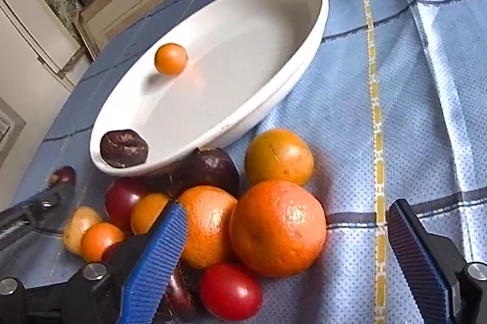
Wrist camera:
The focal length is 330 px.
Question: If the robot exchanged the positions of the orange seen at (279, 222) and the dark brown fruit seen at (122, 149), would the orange seen at (279, 222) appear on the right or left of the dark brown fruit seen at (122, 149)? Return JSON.
Answer: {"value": "left"}

Question: Which way, rightward or leftward in the camera's view, must the red tomato seen at (231, 290) be slid to knock into the dark brown fruit seen at (122, 149)? Return JSON.
Answer: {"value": "leftward"}

Question: Suppose the wrist-camera picture is spun 180 degrees. Of the orange seen at (279, 222) or the dark brown fruit seen at (122, 149), which ends up closer to the image's bottom? Return JSON.
Answer: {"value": "the dark brown fruit"}

Question: Of the dark brown fruit seen at (122, 149) and the orange seen at (279, 222), is the orange seen at (279, 222) the one that isn't nearer the camera? Return JSON.
Answer: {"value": "no"}

Question: Someone says the orange seen at (279, 222) is farther from the camera than the dark brown fruit seen at (122, 149). Are they right? Return JSON.
Answer: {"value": "no"}

